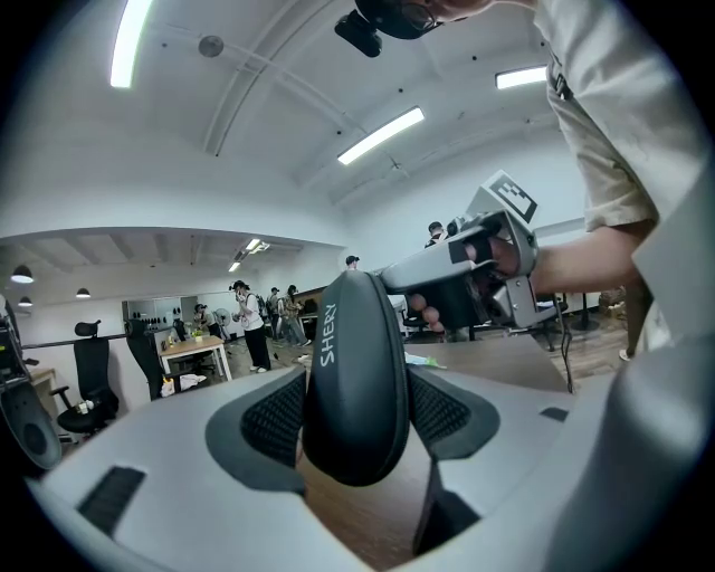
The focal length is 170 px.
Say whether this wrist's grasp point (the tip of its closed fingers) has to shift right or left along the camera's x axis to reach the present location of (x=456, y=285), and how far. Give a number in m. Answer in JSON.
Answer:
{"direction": "right", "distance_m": 0.092}

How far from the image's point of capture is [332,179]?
297.9 centimetres

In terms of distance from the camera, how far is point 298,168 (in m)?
2.626

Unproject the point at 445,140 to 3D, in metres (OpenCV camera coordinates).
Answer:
(1.472, -2.395, 2.079)

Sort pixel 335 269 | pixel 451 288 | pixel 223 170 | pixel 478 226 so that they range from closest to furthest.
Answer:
pixel 478 226 → pixel 451 288 → pixel 223 170 → pixel 335 269

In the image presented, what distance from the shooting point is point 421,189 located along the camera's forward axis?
8.976 feet

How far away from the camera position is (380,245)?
3.376m

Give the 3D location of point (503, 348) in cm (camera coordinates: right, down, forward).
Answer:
(52.2, 22.4, 46.6)

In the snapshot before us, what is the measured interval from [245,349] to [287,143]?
5103mm

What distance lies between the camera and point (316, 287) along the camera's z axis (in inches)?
185.91

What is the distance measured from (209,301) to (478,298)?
7.110 m

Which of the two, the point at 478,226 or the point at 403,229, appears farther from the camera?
the point at 403,229

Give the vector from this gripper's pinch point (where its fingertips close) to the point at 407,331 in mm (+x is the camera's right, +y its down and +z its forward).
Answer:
(1025, 881, 3150)

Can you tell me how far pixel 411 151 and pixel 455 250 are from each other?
10.981ft

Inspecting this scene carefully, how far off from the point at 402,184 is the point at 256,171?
8.642 ft

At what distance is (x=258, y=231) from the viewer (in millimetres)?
2198

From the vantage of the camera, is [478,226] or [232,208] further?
[232,208]

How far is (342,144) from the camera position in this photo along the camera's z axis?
2237 mm

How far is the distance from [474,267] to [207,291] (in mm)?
7142

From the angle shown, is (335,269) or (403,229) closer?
(403,229)

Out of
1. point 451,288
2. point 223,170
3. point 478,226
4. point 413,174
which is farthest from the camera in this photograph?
point 413,174

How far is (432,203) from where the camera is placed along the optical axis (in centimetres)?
266.2

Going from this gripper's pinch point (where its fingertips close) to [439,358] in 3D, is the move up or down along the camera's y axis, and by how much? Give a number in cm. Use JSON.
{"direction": "down", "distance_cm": 21.3}

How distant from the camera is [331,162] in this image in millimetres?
2442

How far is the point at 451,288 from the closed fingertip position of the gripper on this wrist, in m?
0.111

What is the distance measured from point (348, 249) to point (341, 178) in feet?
5.054

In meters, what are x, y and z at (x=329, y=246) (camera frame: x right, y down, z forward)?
(-0.556, -0.802, 3.411)
